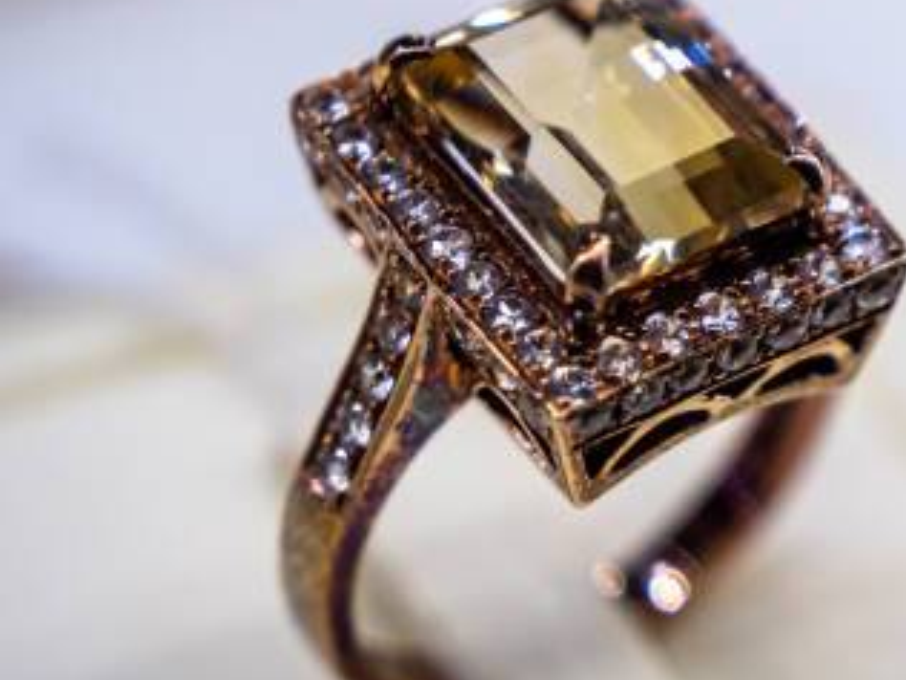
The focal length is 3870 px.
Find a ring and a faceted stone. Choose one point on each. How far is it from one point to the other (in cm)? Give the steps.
Ring: at (574, 282), depth ≈ 12.1 cm
Faceted stone: at (600, 130), depth ≈ 12.5 cm
Difference in the image plane ≈ 0.5 cm
Depth difference = 12.5 - 12.1 = 0.4 cm
Total distance = √(difference in the image plane² + depth difference²) = √(0.5² + 0.4²) = 0.6 cm
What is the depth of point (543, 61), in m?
0.13
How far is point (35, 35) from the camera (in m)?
0.17
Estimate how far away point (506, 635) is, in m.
0.14
